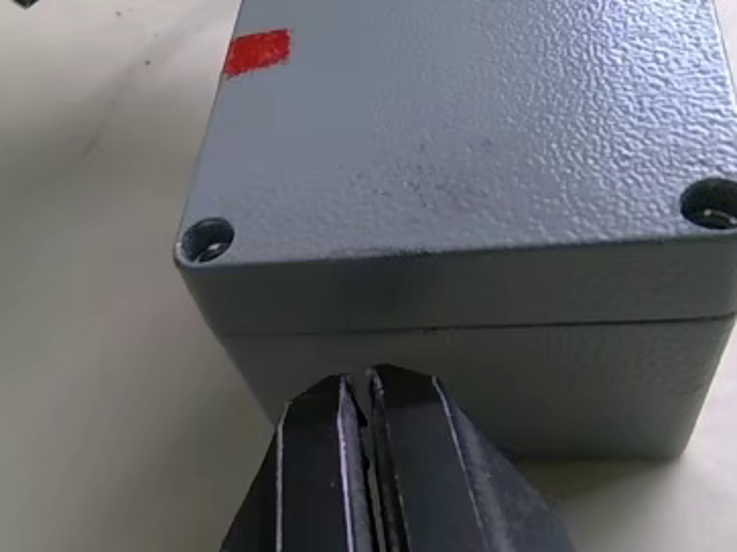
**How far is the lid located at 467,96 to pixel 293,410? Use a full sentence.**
The distance separating the lid located at 467,96 and pixel 293,410 is roughly 0.045 m.

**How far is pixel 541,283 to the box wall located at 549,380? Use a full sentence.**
The distance separating pixel 541,283 and the box wall located at 549,380 is roughly 0.017 m.

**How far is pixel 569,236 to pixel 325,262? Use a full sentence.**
The distance separating pixel 569,236 and pixel 325,262 is roughly 0.027 m.

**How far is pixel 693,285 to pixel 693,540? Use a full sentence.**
The distance separating pixel 693,285 and pixel 693,540 is roughly 0.047 m.

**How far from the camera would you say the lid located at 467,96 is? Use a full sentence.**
From the lens, the lid located at 467,96 is about 0.104 m away.

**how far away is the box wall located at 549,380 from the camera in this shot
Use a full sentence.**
The camera is separated from the box wall located at 549,380 by 0.104 m.

